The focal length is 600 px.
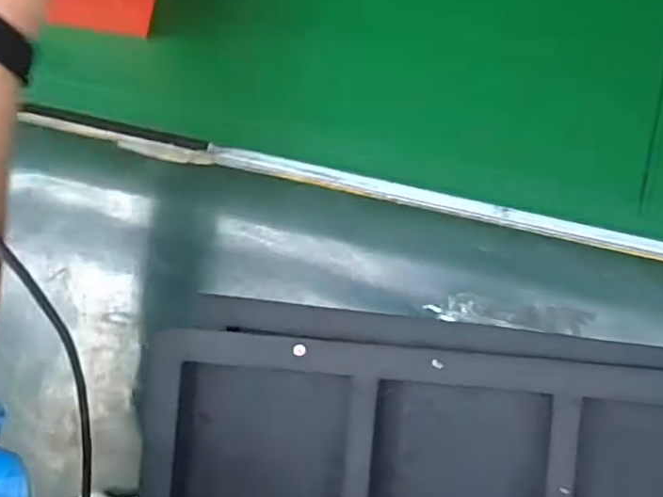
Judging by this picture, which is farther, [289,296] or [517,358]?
[289,296]

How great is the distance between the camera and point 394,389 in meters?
0.35

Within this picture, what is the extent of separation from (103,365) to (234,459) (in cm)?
12.9

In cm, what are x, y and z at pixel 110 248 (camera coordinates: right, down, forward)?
(-14.9, 0.4, 44.9)

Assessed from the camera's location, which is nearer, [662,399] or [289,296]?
[662,399]

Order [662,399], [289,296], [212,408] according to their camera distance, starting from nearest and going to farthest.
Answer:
[662,399] < [212,408] < [289,296]

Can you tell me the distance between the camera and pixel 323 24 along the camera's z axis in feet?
1.94

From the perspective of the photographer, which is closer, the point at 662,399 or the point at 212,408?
the point at 662,399

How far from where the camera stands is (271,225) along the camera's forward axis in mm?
434

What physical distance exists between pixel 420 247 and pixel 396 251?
0.02 meters

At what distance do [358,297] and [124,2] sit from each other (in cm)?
26.3

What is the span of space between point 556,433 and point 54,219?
1.198ft

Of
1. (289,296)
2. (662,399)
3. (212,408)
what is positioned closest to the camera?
(662,399)

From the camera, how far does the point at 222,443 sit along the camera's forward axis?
0.38 meters

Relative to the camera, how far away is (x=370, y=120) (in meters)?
0.57

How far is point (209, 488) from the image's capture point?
0.37 metres

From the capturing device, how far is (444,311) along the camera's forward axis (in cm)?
40.0

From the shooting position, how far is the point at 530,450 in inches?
13.05

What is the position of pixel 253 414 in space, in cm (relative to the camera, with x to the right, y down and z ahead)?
(-4.8, 10.7, 37.9)

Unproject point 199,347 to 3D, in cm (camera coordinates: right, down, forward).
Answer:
(-7.6, 6.1, 36.3)

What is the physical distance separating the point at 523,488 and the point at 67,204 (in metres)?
0.36

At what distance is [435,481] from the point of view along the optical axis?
0.34 meters
